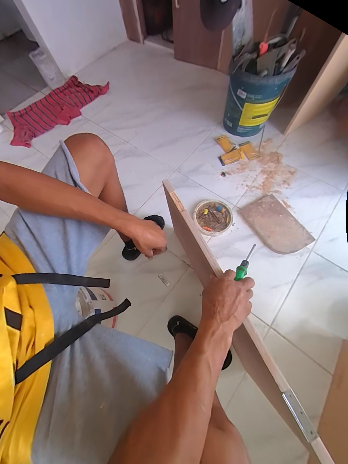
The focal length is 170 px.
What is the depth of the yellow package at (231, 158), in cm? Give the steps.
Edge pixels: (220, 162), (242, 152)
Physical span ≈ 13.9 cm
Span in pixels = √((242 − 220)² + (162 − 152)²) = 24 px
Depth = focal length × physical span ÷ span in pixels = 170 × 13.9 ÷ 24 = 98.5 cm
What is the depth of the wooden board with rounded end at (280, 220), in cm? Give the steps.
Edge pixels: (252, 201), (298, 251)
Physical span ≈ 31.9 cm
Span in pixels = √((298 − 252)² + (251 − 201)²) = 68 px
Depth = focal length × physical span ÷ span in pixels = 170 × 31.9 ÷ 68 = 79.8 cm
